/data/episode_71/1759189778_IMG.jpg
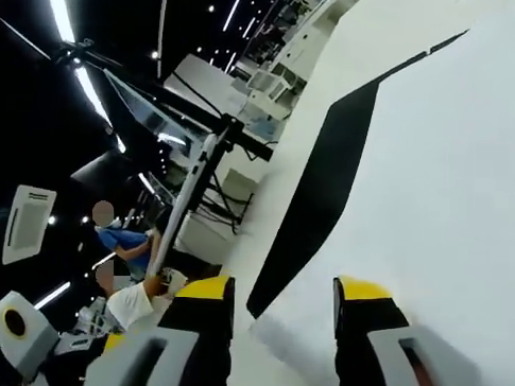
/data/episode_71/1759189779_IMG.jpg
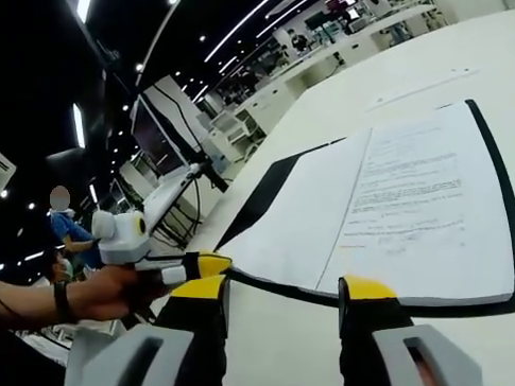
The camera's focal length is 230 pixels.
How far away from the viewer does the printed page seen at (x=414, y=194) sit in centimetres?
19.8
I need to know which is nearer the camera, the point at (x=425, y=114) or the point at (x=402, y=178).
point at (x=402, y=178)
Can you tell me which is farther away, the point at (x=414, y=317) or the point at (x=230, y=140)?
point at (x=230, y=140)
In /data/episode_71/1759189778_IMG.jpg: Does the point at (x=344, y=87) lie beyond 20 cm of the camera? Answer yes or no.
Yes.
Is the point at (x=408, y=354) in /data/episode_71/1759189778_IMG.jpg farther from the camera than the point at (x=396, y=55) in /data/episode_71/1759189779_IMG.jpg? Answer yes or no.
No.
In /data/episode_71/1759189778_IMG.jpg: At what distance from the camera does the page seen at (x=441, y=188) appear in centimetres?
10.0
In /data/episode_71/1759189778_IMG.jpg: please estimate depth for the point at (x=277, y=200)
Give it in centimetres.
33.5
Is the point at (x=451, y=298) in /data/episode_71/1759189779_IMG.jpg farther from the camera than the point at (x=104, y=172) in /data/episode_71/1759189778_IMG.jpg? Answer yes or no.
No.
